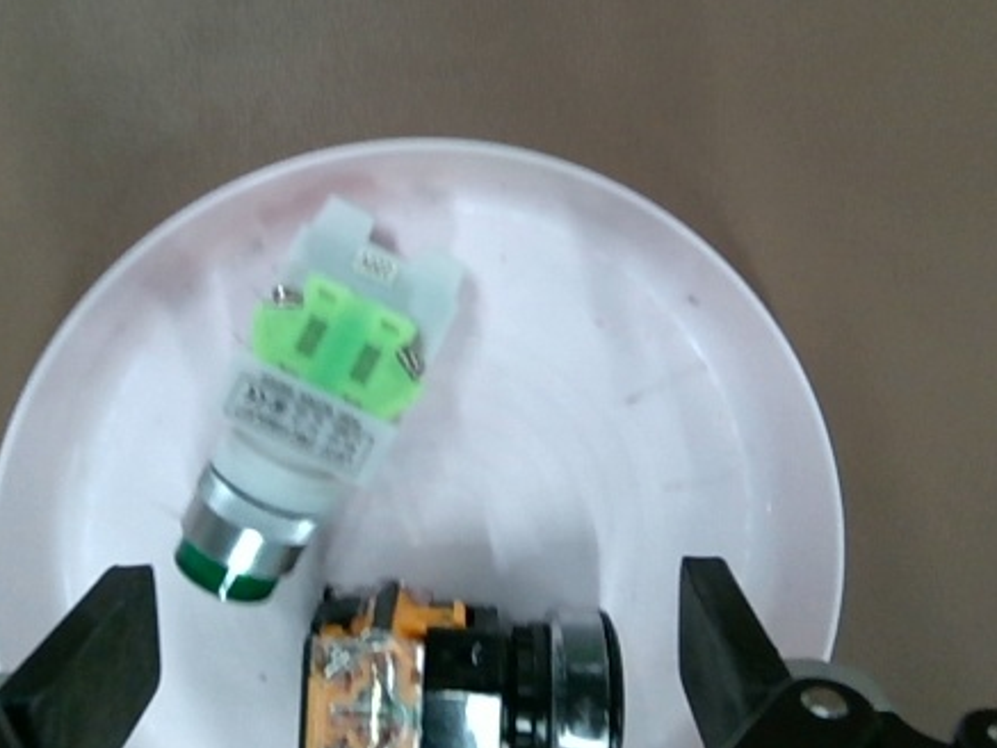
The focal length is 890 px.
* **TCP line-up move for the pale pink plate located at x=655, y=283 (centimetres):** right 5.1 / up 5.0
* **EE-frame delta to the orange switch located at x=450, y=705 (centimetres):** right 0.4 / down 3.3 / forward 1.4
* **forward fingertip travel left to the pale pink plate located at x=655, y=283 (centimetres):** 4.5
